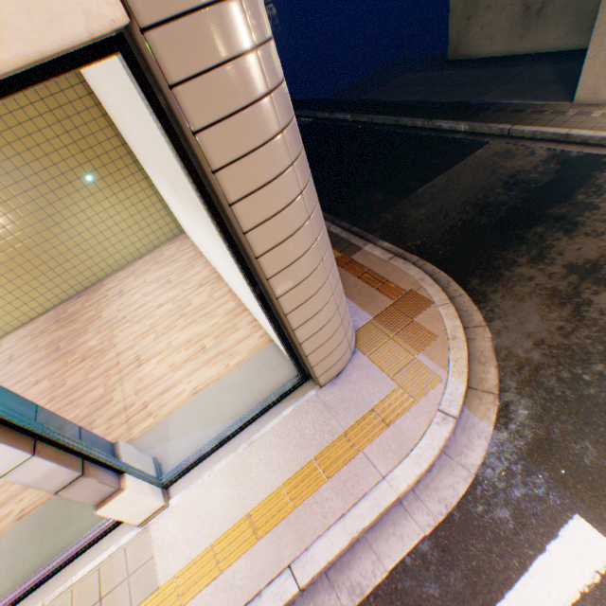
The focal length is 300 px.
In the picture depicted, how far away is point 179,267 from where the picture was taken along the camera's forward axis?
840 cm

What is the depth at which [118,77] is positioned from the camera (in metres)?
2.84

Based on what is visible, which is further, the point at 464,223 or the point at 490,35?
the point at 490,35

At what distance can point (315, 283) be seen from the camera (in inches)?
136

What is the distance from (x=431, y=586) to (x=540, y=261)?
5.06 meters

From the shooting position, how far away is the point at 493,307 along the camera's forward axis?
4.91 m

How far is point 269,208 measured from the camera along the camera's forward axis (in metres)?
2.67

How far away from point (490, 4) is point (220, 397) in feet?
57.3

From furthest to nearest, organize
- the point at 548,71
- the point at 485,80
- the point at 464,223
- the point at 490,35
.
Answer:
the point at 490,35 > the point at 485,80 > the point at 548,71 > the point at 464,223

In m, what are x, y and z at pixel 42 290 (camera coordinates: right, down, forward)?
(-7.29, -0.36, 8.47)

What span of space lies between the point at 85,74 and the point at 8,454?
7.48 m

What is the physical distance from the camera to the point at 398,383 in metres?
4.26

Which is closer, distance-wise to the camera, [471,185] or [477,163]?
[471,185]

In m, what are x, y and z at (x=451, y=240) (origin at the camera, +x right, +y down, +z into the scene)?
(3.07, -1.30, 6.28)

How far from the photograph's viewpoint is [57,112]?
695cm

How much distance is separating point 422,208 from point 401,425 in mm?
5411

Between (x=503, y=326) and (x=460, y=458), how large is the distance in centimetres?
217

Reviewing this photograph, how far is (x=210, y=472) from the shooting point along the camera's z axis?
13.7ft

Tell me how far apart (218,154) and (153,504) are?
13.8ft

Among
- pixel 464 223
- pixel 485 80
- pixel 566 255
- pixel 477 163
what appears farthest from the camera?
pixel 485 80

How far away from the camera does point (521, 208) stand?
20.7 feet

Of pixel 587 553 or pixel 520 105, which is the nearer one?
pixel 587 553

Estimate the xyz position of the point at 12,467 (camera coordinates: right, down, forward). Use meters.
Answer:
(-2.55, 1.44, 2.66)
